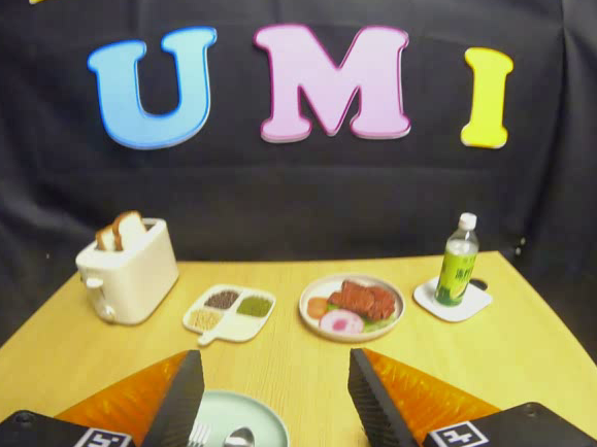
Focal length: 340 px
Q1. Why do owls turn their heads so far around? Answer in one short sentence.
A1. Owls can't move their eyes much in their sockets, so they turn their heads to look around.

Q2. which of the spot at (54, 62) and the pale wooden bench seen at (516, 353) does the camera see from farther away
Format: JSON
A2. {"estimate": "spot at (54, 62)"}

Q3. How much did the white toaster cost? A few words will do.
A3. Can't tell from the photo

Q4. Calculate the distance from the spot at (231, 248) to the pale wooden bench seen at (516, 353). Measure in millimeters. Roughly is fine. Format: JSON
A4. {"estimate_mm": 708}

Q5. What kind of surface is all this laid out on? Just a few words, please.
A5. A light wooden table

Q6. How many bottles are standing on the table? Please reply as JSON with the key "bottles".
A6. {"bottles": 1}

